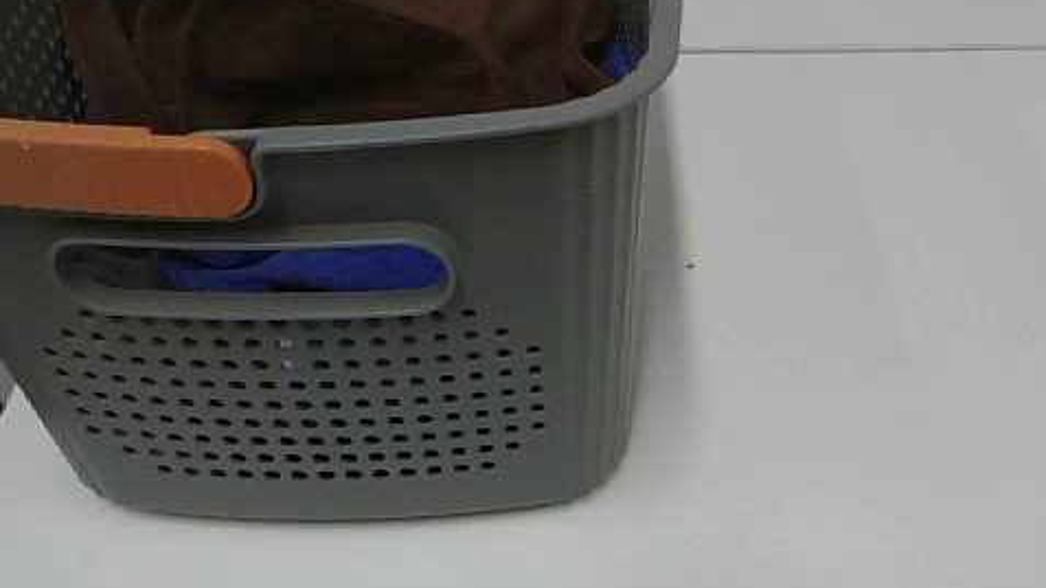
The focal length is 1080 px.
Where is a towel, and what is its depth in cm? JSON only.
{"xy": [330, 36], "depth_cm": 45.2}
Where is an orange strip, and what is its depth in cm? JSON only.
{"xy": [77, 163], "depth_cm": 29.4}
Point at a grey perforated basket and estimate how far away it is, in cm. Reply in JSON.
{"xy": [330, 411], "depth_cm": 38.8}
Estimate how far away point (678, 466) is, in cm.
46.9
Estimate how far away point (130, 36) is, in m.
0.502
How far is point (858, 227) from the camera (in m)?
0.580
